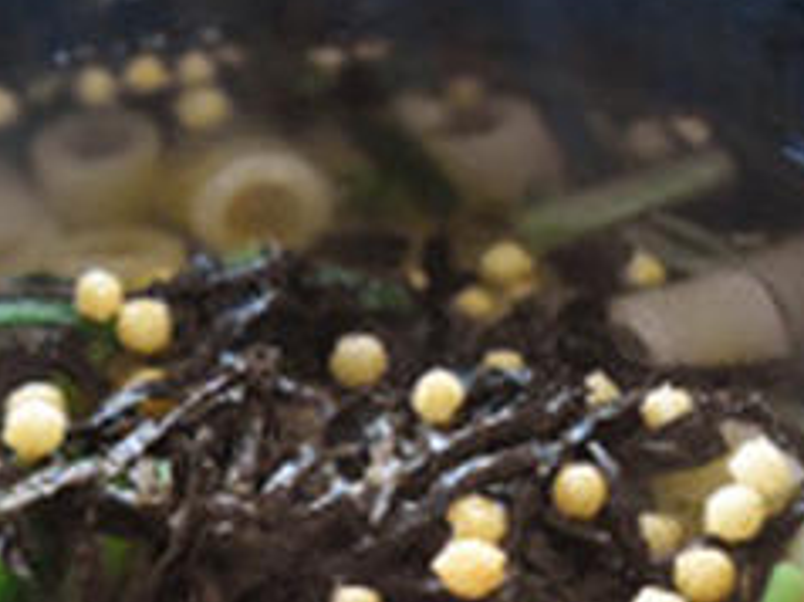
Where along the depth axis is the chopped green onion at x=623, y=201, counting from the camera? Round it. Approximately 30 cm.
